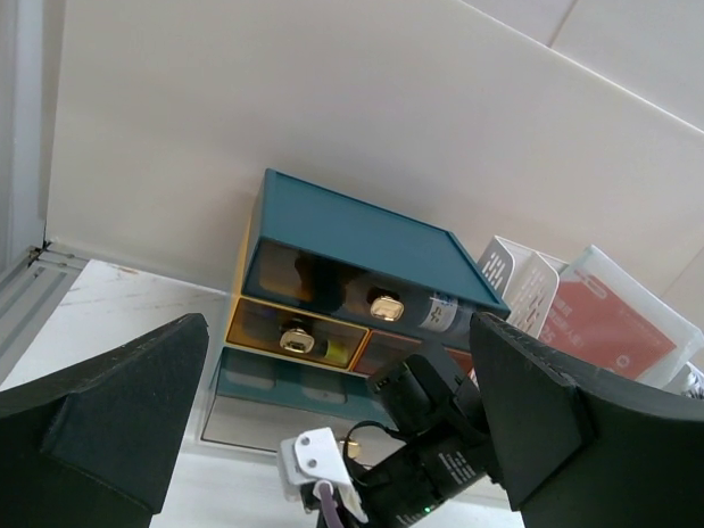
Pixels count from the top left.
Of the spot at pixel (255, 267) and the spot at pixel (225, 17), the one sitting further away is the spot at pixel (225, 17).
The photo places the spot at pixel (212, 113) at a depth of 65.6 cm.
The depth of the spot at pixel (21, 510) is 6.9 cm.
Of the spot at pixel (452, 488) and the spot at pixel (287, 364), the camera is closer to the spot at pixel (452, 488).
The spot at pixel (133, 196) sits 70.0 cm from the camera.
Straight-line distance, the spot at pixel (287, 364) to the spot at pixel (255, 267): 22.8 cm.
